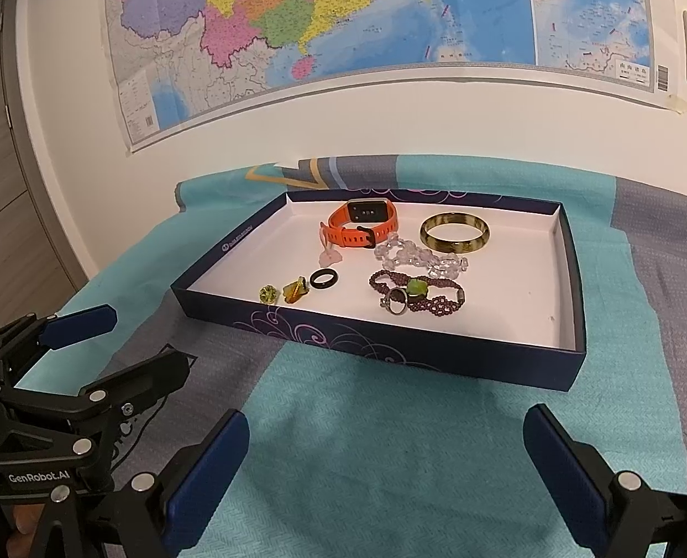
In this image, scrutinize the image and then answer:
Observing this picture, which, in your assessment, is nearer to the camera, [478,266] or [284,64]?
[478,266]

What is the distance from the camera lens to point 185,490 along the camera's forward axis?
0.206 feet

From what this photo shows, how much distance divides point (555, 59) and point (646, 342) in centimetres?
28.7

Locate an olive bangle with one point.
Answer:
[454, 233]

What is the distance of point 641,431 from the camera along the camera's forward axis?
0.109 meters

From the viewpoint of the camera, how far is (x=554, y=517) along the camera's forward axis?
0.095 metres

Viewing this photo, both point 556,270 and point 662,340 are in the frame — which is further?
point 556,270

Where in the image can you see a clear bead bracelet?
[419, 258]

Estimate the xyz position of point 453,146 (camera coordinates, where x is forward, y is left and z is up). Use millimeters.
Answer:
(356, -122, 157)

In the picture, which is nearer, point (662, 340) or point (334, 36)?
point (662, 340)

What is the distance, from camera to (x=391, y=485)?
0.131 meters

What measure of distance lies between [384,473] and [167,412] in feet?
0.486

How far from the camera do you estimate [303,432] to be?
0.164 m

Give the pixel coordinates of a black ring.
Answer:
(323,279)

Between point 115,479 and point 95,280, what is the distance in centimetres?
35.9

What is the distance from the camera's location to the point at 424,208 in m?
0.320

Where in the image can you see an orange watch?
(363,227)

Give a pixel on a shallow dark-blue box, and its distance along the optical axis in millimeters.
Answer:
(382, 343), 182 millimeters

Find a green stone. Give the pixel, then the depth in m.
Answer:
[419,291], 0.226 m

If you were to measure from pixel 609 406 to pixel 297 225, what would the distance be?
329mm

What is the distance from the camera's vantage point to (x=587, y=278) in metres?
0.211

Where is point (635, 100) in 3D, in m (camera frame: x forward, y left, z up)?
(0.216, -0.289, 0.202)

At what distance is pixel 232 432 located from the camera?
0.095 meters
